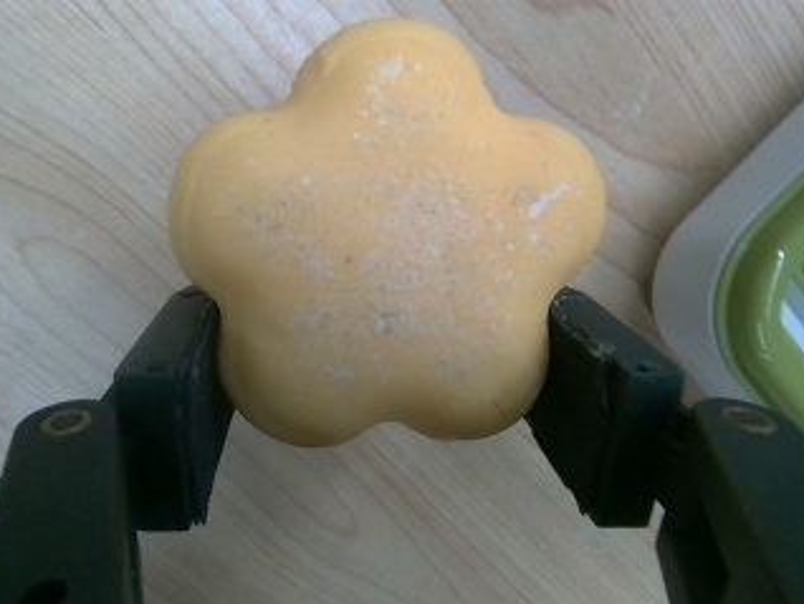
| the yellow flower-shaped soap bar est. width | 2.4 in |
